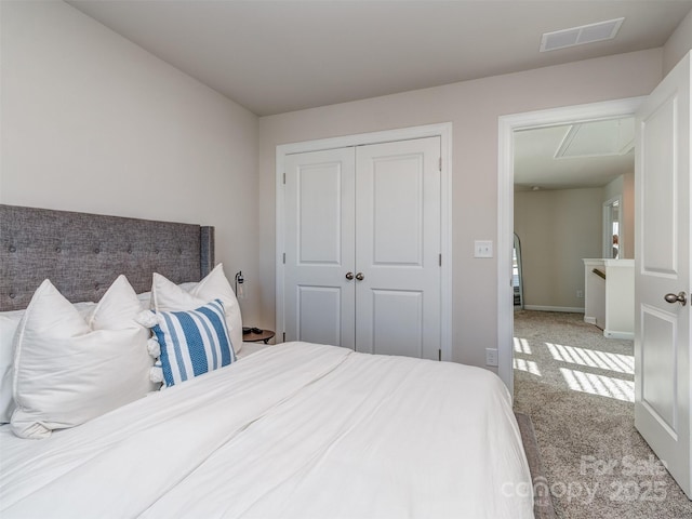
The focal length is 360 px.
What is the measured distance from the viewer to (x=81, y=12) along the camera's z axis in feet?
6.15

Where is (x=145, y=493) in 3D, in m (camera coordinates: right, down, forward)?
(-0.45, 0.52, 0.80)

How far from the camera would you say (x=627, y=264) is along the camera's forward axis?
466 centimetres

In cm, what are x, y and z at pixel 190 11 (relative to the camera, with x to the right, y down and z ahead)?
(-82, -131, 189)

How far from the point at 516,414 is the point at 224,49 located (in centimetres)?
299

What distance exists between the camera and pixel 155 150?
7.50 feet

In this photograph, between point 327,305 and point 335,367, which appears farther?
point 327,305

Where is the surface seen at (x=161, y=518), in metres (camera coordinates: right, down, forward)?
(-0.38, 0.53, 0.73)

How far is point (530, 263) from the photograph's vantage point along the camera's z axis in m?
7.17

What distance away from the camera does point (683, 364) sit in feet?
5.46

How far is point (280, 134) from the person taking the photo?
10.9ft

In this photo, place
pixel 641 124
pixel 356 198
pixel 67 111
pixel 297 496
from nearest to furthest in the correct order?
pixel 297 496 → pixel 67 111 → pixel 641 124 → pixel 356 198

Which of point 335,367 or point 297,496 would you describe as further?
point 335,367

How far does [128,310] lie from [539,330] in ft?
17.5

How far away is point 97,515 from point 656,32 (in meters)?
3.27

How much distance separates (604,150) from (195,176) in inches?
188

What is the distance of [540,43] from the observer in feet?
7.20

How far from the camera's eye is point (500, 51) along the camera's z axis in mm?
2277

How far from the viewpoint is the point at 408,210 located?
2.88m

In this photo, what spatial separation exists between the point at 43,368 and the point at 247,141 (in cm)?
254

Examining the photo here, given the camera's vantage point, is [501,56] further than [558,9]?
Yes

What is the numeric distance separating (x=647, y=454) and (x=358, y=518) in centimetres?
212

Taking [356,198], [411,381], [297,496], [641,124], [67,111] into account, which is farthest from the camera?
[356,198]
